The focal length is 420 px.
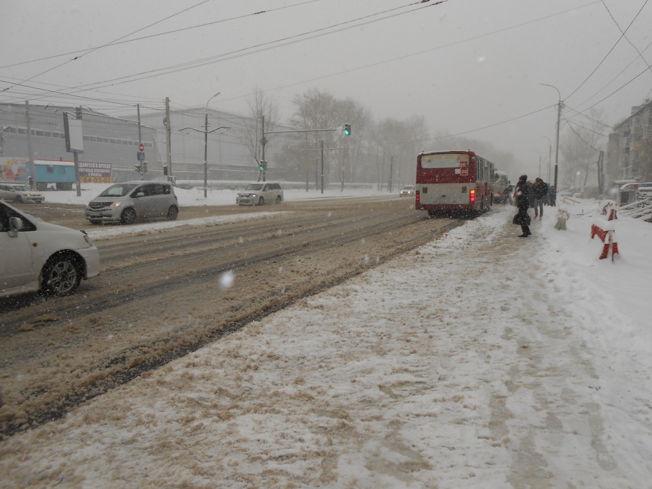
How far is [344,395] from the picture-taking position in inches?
135

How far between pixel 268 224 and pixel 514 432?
14.9 metres

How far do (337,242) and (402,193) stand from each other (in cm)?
4668

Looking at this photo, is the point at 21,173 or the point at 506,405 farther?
the point at 21,173

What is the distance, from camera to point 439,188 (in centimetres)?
1861

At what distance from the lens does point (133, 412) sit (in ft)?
10.3

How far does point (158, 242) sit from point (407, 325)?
916cm

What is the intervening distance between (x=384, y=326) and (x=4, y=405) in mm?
3708

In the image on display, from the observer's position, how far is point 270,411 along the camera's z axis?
316cm

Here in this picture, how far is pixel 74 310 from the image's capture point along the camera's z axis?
5641mm

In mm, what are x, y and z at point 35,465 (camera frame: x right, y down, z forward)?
(-1765, 1343, 2529)

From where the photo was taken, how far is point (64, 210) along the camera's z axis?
25391mm

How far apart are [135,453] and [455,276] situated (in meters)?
6.34

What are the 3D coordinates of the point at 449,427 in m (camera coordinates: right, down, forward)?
(0.88, 1.30, 2.95)

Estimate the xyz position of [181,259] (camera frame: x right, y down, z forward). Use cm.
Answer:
(-328, 34, 941)

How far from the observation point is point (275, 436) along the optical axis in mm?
2840

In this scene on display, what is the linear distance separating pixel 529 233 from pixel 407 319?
940 centimetres

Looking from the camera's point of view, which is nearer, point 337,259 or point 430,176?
point 337,259

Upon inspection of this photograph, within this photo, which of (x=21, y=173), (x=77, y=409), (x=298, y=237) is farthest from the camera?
(x=21, y=173)

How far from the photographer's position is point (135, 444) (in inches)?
108

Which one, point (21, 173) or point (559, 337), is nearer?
point (559, 337)

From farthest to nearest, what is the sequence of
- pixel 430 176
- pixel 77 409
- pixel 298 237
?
pixel 430 176 → pixel 298 237 → pixel 77 409

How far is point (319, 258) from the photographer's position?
9.55 metres
